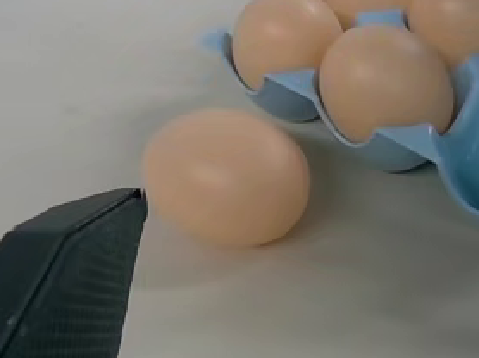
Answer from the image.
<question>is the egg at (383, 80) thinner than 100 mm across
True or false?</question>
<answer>true</answer>
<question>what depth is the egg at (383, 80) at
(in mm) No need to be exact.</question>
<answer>204 mm</answer>
